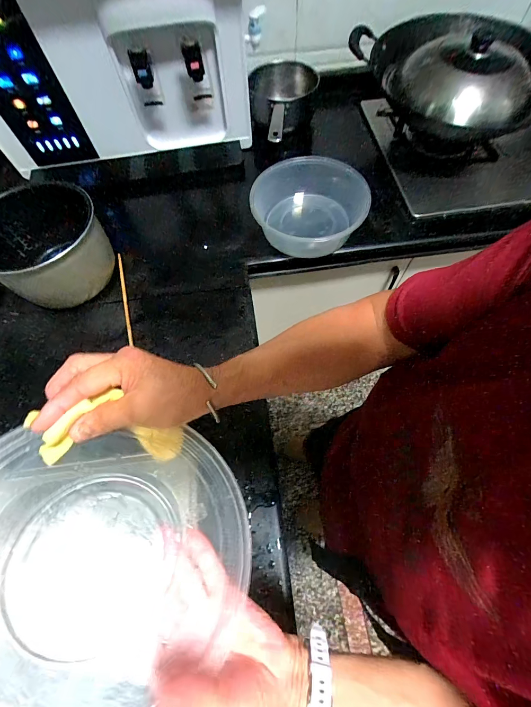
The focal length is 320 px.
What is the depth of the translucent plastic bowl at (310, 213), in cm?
67.2
